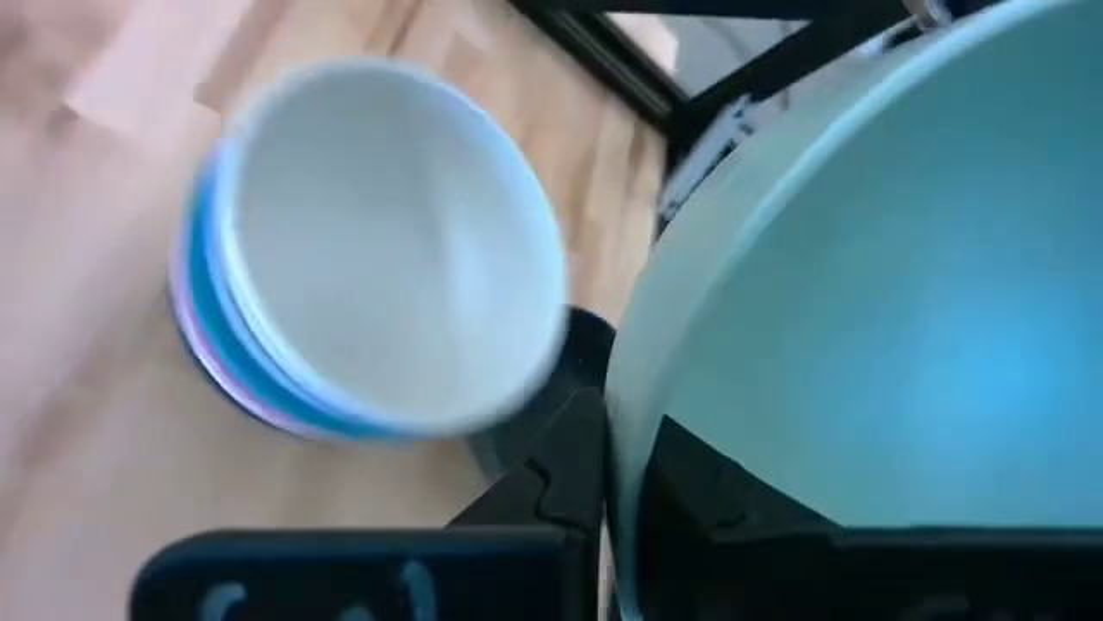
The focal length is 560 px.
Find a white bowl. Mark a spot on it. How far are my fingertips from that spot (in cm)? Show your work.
Where the fingertips would meet: at (608, 414), depth ≈ 11.0 cm
White bowl: at (397, 266), depth ≈ 27.3 cm
Ahead = object depth - fingertip depth = 27.3 - 11.0 = 16.3 cm
Right of the fingertips ≈ -8.8 cm
Down from the fingertips ≈ -4.3 cm
Total distance = sqrt(ahead^2 + right^2 + down^2) = sqrt(16.3^2 + (-8.8)^2 + (-4.3)^2) = 19.0 cm
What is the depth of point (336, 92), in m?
0.22
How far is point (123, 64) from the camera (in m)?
0.32
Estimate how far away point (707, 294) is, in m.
0.07
